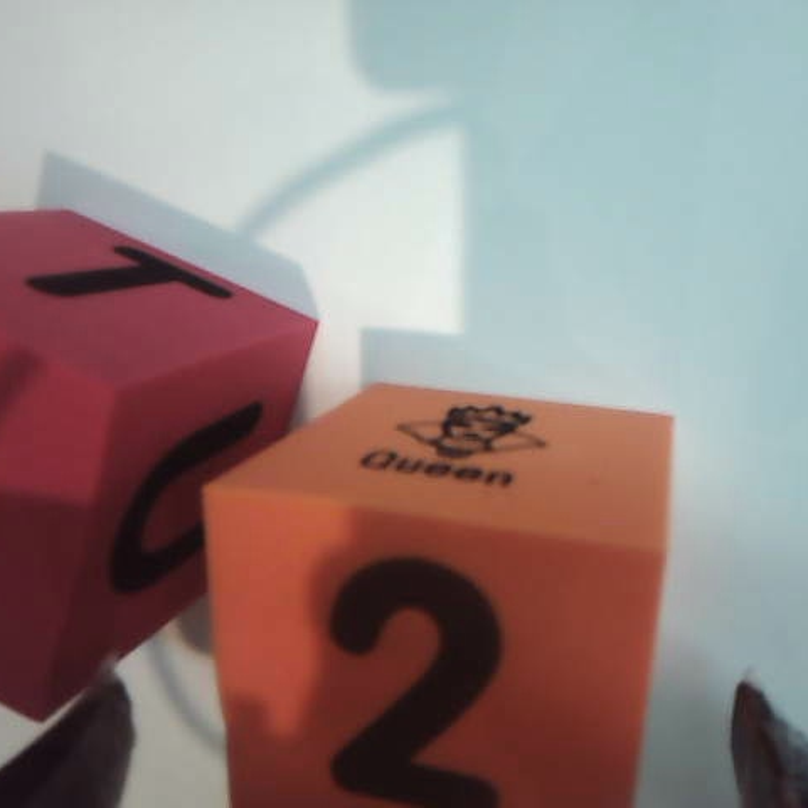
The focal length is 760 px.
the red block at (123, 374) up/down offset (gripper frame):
3.6 cm up.
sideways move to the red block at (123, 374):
3.7 cm left.
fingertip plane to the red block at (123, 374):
1.7 cm.
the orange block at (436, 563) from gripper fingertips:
2.3 cm.
